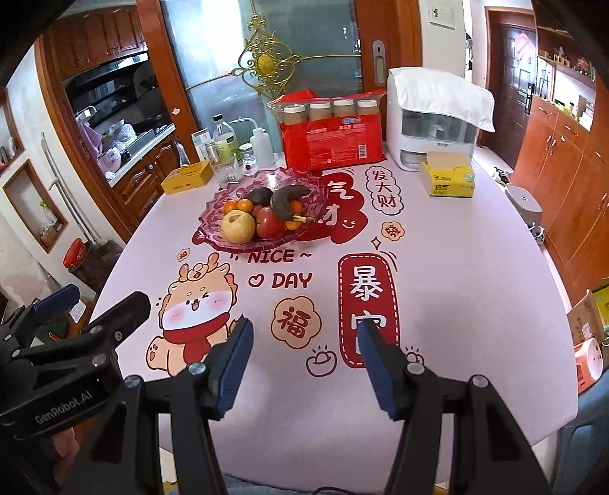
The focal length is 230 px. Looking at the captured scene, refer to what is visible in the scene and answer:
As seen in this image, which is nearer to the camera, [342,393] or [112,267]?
[342,393]

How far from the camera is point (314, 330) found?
13.68 inches

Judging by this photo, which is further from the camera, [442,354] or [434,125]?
[434,125]

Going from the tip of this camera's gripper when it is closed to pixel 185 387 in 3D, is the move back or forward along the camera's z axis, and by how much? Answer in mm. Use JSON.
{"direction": "back", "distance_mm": 66}

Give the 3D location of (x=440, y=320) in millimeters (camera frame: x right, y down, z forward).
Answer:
(217, 94, 321)

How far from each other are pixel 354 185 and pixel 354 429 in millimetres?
530

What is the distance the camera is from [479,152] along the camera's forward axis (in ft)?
6.354

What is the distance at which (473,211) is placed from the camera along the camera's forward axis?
0.457 metres

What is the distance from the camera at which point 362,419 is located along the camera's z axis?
25.4 centimetres

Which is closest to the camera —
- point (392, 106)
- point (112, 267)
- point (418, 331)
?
point (418, 331)

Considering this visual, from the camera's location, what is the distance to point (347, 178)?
0.592 m

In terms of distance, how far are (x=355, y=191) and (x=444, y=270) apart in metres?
0.290

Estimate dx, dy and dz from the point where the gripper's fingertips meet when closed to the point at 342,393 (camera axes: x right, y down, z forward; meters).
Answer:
(0.050, 0.144, 0.152)

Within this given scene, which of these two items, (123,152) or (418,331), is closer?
(418,331)

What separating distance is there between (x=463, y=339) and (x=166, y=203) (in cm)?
87.6

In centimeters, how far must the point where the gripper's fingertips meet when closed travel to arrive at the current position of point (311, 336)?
22.5

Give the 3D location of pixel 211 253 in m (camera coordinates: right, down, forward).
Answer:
(-0.207, -0.019, 0.483)

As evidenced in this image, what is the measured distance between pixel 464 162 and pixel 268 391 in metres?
0.662

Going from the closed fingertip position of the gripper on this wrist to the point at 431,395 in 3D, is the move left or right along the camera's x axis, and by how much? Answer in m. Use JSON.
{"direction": "right", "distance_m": 0.042}

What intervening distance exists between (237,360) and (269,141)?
2.288 ft

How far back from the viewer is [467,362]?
26.8cm

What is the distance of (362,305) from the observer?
361 mm

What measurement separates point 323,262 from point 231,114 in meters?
0.649

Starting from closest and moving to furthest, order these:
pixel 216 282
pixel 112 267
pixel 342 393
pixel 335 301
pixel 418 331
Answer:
pixel 342 393 → pixel 418 331 → pixel 335 301 → pixel 216 282 → pixel 112 267

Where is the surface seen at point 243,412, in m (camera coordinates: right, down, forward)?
(-0.090, 0.216, 0.277)

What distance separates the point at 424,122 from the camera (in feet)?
1.502

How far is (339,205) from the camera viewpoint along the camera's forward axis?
52.1 centimetres
